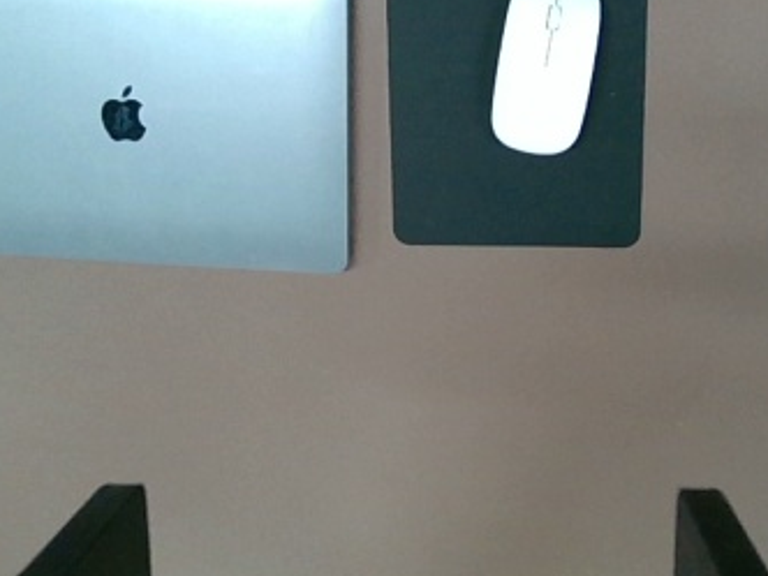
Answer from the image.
[request] left shift needed to align gripper with the white mouse located at <549, 35>? True or false?
[reply] false
[request] Along the gripper's own up/down axis, how far is the white mouse located at <549, 35> from the gripper's pointing line? Measure in cm. Tell me briefly.
[reply] Jog 12.4 centimeters up.
[request] how far away is the white mouse located at <549, 35> from the camera in this shot
Measure in cm. Tell me briefly.
[reply] Roughly 53.7 centimeters from the viewpoint.
